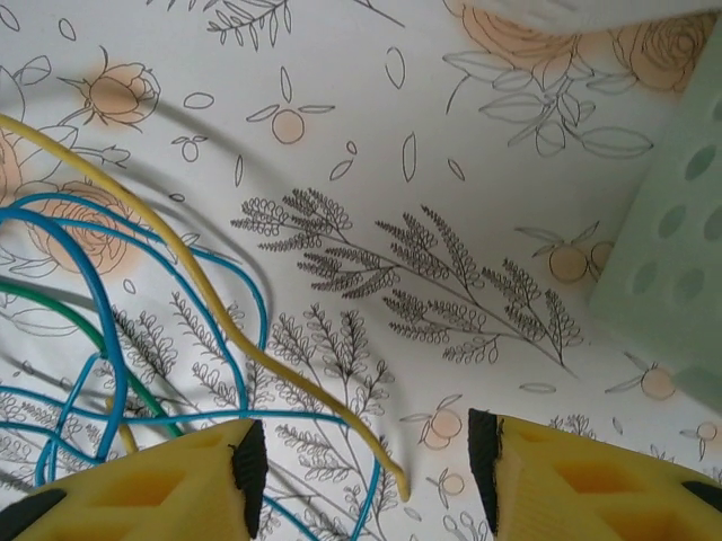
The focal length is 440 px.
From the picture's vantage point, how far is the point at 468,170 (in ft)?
0.409

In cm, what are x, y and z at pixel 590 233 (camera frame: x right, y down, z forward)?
(6.6, -1.1, 12.7)

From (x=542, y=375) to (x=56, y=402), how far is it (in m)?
0.146

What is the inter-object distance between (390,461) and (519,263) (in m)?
0.071

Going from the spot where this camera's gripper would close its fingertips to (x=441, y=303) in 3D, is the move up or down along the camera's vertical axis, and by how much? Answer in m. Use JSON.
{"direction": "up", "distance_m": 0.026}

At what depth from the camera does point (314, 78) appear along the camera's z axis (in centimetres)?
12.1

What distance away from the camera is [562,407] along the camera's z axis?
13.4 centimetres

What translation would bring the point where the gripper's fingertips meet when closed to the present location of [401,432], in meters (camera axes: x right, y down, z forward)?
(0.010, 0.014, 0.041)

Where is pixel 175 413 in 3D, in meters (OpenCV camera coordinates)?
(-0.057, 0.043, 0.133)

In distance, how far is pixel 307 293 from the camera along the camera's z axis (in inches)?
5.06

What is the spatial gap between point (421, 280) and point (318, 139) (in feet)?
0.162

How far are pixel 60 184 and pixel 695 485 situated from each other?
0.157m

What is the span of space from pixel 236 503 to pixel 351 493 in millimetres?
71

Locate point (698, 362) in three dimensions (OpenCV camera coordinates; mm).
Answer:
(62, 17, 80)

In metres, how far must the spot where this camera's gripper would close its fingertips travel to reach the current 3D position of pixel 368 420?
0.042

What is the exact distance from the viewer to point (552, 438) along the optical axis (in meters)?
0.077

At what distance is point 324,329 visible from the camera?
130mm

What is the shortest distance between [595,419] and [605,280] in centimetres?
4.5

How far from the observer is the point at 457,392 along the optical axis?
133 millimetres

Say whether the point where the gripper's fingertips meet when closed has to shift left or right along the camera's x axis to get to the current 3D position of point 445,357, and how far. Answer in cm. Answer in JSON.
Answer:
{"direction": "right", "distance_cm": 2.3}

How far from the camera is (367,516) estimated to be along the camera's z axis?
13.8cm

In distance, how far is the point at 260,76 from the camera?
0.121m
